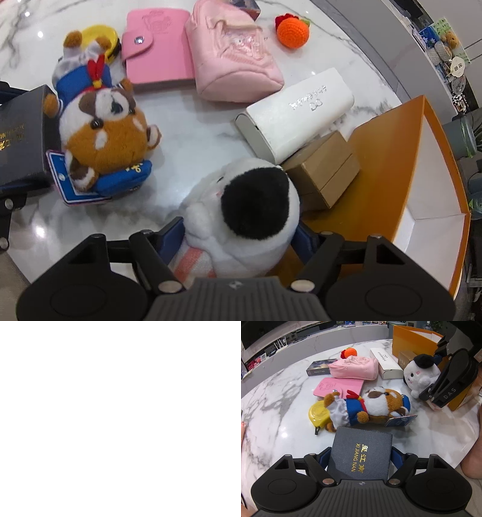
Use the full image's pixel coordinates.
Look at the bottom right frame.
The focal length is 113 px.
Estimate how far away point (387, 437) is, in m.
0.120
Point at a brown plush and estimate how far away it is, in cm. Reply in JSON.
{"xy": [380, 402], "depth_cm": 14.9}
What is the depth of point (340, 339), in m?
1.230
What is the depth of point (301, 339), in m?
1.031
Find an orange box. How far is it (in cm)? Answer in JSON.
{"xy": [411, 340], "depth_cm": 20.2}
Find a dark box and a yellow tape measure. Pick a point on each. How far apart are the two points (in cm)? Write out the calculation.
Dark box: at (363, 441), depth: about 12.0 cm
Yellow tape measure: at (319, 412), depth: about 17.6 cm
Gap across the image: about 7.9 cm
Depth gap = 17.6 - 12.0 = 5.6 cm
Straight-line distance = sqrt(gap across the image^2 + depth gap^2) = sqrt(7.9^2 + 5.6^2) = 9.7 cm
